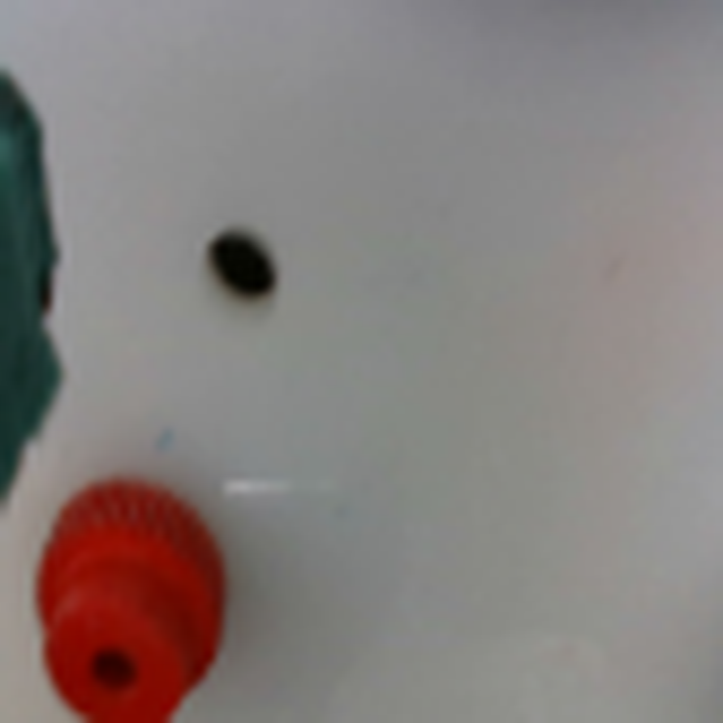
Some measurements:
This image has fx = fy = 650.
Input: Estimate how far from the lens the spot at (107, 408) is.
Output: Around 282 mm
Input: Point to the white worktop, then give the depth in mm.
Output: (494, 348), 264 mm
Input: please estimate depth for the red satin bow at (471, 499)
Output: I'd need a view that shows the red satin bow, and this one doesn't.
